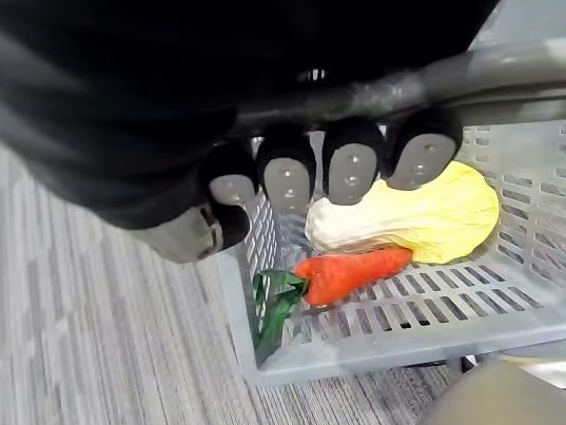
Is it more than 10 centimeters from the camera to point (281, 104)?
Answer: no
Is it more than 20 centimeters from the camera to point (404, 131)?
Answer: no
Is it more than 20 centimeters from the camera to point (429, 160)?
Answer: no
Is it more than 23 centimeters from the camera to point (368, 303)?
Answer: yes
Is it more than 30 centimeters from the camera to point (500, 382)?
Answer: no
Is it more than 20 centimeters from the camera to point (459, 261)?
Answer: yes
